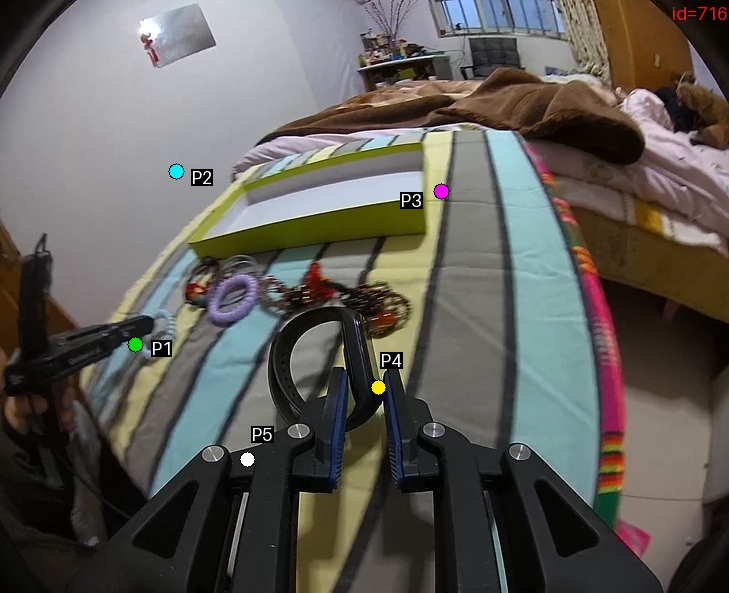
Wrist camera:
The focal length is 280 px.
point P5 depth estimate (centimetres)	6.7
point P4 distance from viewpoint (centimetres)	11.5
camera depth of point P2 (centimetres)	107.3
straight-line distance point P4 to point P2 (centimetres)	153.1
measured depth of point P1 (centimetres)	24.8
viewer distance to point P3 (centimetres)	26.4
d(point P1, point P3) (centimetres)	38.5
